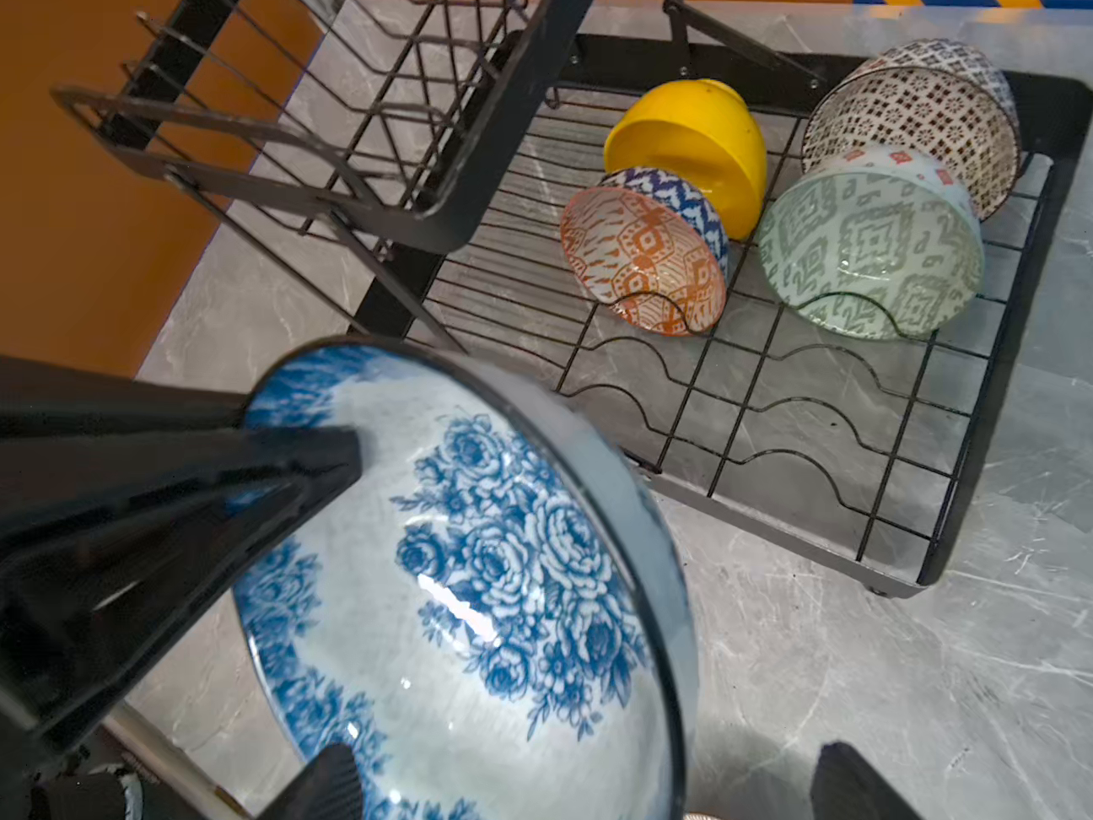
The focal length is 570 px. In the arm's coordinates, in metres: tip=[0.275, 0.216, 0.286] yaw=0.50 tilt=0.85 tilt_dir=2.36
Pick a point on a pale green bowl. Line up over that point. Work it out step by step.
Pale green bowl: at (866, 247)
Going straight down, the gripper lands at: (633, 747)
Error right in the image ≈ 0.109 m
Error up in the image ≈ 0.248 m
Image right, in the arm's axes = (cos(yaw), sin(yaw)) = (cos(0.50), sin(0.50)) = (0.878, 0.479)
Image up, in the arm's axes = (-sin(yaw), cos(yaw)) = (-0.479, 0.878)
Move = error right * image right + error up * image up = 0.109 * (0.878, 0.479) + 0.248 * (-0.479, 0.878) = (-0.023, 0.270) m
New position = tip + move = (0.275, 0.216) + (-0.023, 0.270) = (0.252, 0.486) m
Length of the move = sqrt((-0.023)^2 + 0.270^2) = 0.271 m
Lined up already (within 0.02 m)? 0.271 >= 0.02, so no
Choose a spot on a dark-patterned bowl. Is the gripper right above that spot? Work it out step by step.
Dark-patterned bowl: at (921, 108)
Going straight down, the gripper lands at: (633, 747)
Error right in the image ≈ 0.127 m
Error up in the image ≈ 0.264 m
Image right, in the arm's axes = (cos(yaw), sin(yaw)) = (cos(0.50), sin(0.50)) = (0.878, 0.479)
Image up, in the arm's axes = (-sin(yaw), cos(yaw)) = (-0.479, 0.878)
Move = error right * image right + error up * image up = 0.127 * (0.878, 0.479) + 0.264 * (-0.479, 0.878) = (-0.015, 0.293) m
New position = tip + move = (0.275, 0.216) + (-0.015, 0.293) = (0.260, 0.509) m
Length of the move = sqrt((-0.015)^2 + 0.293^2) = 0.293 m
Lined up (within 0.02 m)? 0.293 >= 0.02, so no
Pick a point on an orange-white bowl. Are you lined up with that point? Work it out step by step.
Orange-white bowl: at (638, 256)
Going straight down, the gripper lands at: (633, 747)
Error right in the image ≈ -0.038 m
Error up in the image ≈ 0.276 m
Image right, in the arm's axes = (cos(yaw), sin(yaw)) = (cos(0.50), sin(0.50)) = (0.878, 0.479)
Image up, in the arm's axes = (-sin(yaw), cos(yaw)) = (-0.479, 0.878)
Move = error right * image right + error up * image up = -0.038 * (0.878, 0.479) + 0.276 * (-0.479, 0.878) = (-0.166, 0.224) m
New position = tip + move = (0.275, 0.216) + (-0.166, 0.224) = (0.109, 0.440) m
Length of the move = sqrt((-0.166)^2 + 0.224^2) = 0.279 m
Lined up (within 0.02 m)? 0.279 >= 0.02, so no
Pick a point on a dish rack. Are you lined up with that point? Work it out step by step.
Dish rack: at (1060, 116)
Going straight down, the gripper lands at: (633, 747)
Error right in the image ≈ 0.216 m
Error up in the image ≈ 0.290 m
Image right, in the arm's axes = (cos(yaw), sin(yaw)) = (cos(0.50), sin(0.50)) = (0.878, 0.479)
Image up, in the arm's axes = (-sin(yaw), cos(yaw)) = (-0.479, 0.878)
Move = error right * image right + error up * image up = 0.216 * (0.878, 0.479) + 0.290 * (-0.479, 0.878) = (0.051, 0.358) m
New position = tip + move = (0.275, 0.216) + (0.051, 0.358) = (0.326, 0.574) m
Length of the move = sqrt(0.051^2 + 0.358^2) = 0.362 m
Lined up (within 0.02 m)? 0.362 >= 0.02, so no
